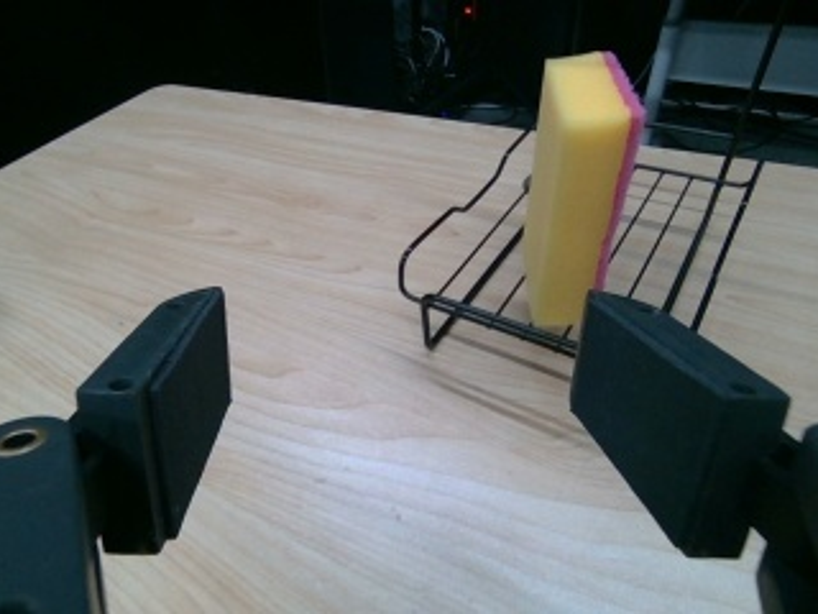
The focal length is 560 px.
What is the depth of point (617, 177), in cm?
22.0
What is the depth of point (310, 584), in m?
0.236
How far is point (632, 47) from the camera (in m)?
1.799
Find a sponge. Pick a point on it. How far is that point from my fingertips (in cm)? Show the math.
Where the fingertips would meet: at (400, 339), depth ~ 11.2 cm
Sponge: at (589, 106), depth ~ 21.5 cm
Ahead = object depth - fingertip depth = 21.5 - 11.2 = 10.3 cm
Right of the fingertips ~ 8.1 cm
Down from the fingertips ~ -8.4 cm
Straight-line distance = sqrt(ahead**2 + right**2 + down**2) = sqrt(10.3**2 + 8.1**2 + (-8.4)**2) = 15.6 cm
